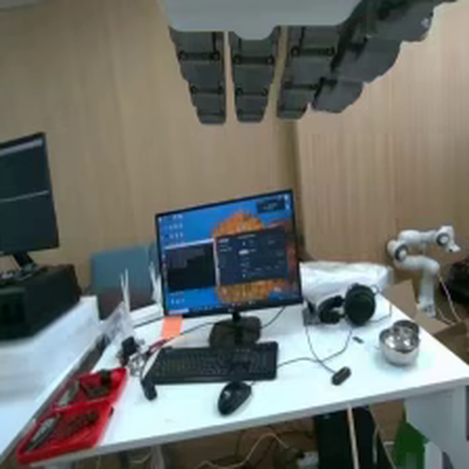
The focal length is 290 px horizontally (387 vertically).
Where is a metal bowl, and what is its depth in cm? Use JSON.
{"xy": [400, 342], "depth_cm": 82.7}
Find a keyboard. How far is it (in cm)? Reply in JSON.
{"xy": [212, 363], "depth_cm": 95.4}
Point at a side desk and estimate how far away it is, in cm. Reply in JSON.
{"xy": [294, 392], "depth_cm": 79.1}
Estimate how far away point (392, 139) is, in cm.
250.4
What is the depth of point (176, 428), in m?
0.749
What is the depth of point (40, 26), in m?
2.429
